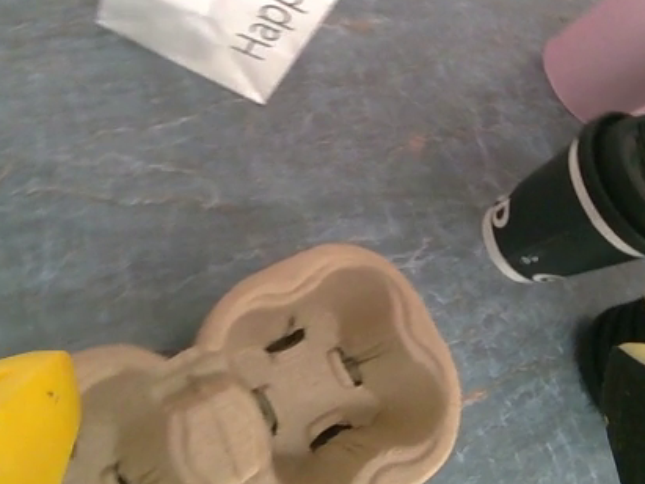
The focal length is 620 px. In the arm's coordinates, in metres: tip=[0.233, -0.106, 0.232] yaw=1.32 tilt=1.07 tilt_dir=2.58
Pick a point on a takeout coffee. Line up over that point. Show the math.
Takeout coffee: pixel (614, 205)
Spot straight below the gripper: (102, 461)
Offset right in the image ≈ 0.224 m
Offset up in the image ≈ 0.125 m
Image right, in the arm's axes = (cos(yaw), sin(yaw)) = (cos(1.32), sin(1.32)) = (0.248, 0.969)
Image up, in the arm's axes = (-sin(yaw), cos(yaw)) = (-0.969, 0.248)
Move = offset right · image right + offset up · image up = 0.224 · (0.248, 0.969) + 0.125 · (-0.969, 0.248) = (-0.066, 0.248) m
New position = tip + move = (0.233, -0.106) + (-0.066, 0.248) = (0.167, 0.142) m
Distance to move = √((-0.066)² + 0.248²) = 0.257 m
Already lined up (within 0.02 m)? 0.257 ≥ 0.02, so no
